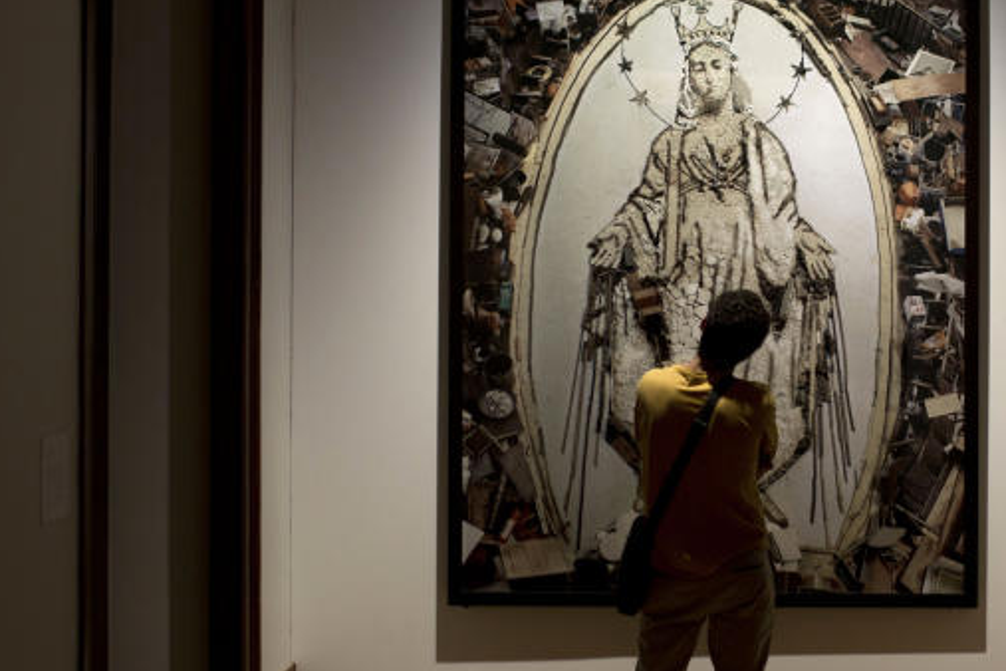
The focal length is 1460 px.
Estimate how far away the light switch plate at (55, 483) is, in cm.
257.8
